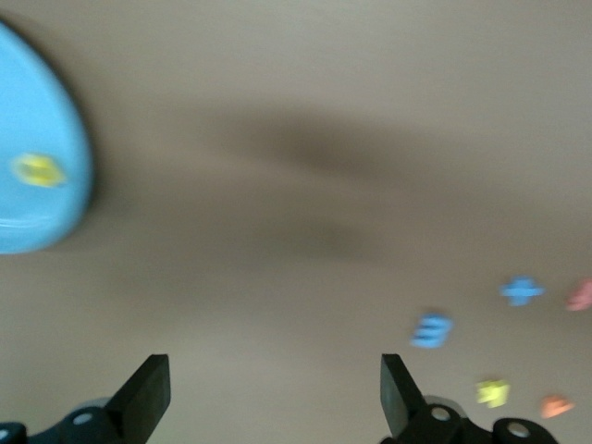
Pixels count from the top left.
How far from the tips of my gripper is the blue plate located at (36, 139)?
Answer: 26.2 cm
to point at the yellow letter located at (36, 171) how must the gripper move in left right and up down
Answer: Left: 20.2 cm, then up: 9.5 cm
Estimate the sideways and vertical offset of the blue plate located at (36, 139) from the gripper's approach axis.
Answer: Left: 19.6 cm, then up: 12.0 cm
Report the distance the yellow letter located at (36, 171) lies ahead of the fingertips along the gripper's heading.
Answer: 13.1 cm
